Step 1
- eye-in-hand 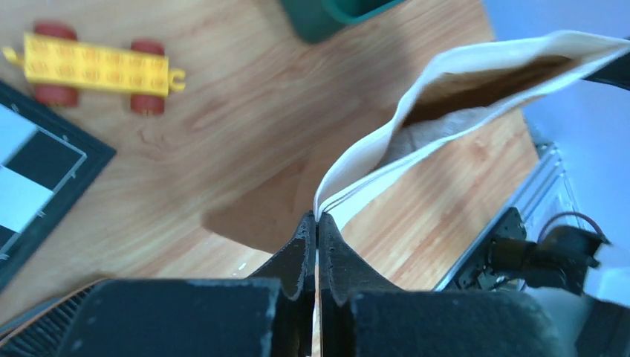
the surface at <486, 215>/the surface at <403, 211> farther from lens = surface at <486, 215>
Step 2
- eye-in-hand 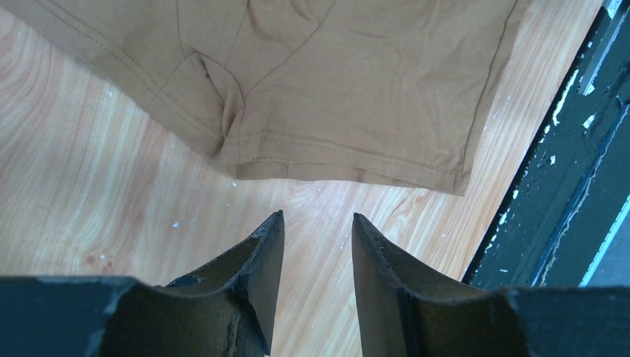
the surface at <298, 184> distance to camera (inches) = 8.9
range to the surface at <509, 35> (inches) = 9.2
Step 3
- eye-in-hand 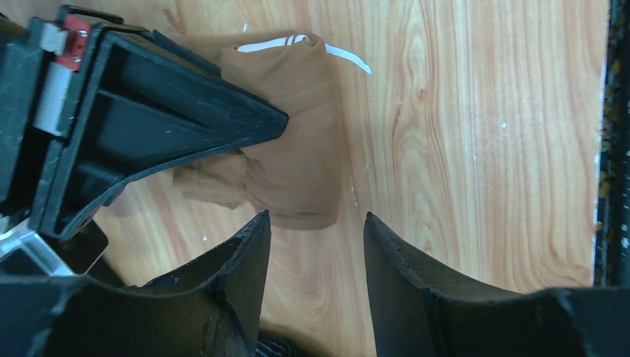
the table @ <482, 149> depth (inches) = 6.3
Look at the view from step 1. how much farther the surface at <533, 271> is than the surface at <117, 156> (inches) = 6.8
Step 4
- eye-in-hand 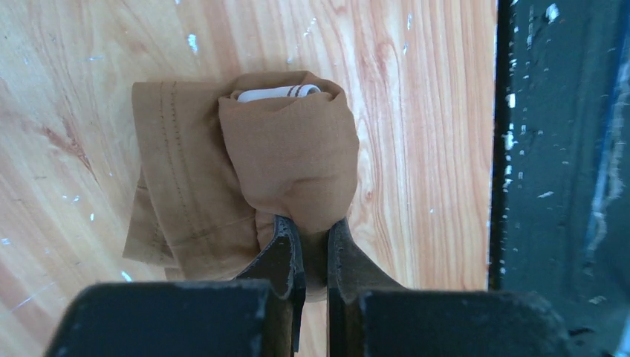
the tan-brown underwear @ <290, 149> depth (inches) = 4.5
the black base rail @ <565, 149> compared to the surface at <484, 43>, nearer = surface at <484, 43>
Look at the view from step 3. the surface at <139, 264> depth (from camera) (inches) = 10.7
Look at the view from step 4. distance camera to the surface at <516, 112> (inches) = 6.8
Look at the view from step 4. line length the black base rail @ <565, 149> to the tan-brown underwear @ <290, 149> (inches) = 6.8
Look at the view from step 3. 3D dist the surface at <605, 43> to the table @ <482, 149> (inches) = 2.5
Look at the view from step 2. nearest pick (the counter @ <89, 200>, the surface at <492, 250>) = counter @ <89, 200>
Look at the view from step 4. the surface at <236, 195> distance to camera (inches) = 5.7
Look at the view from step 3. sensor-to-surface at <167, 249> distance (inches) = 10.0
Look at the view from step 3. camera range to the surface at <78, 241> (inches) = 7.9
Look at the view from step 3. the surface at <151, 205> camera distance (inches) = 9.5
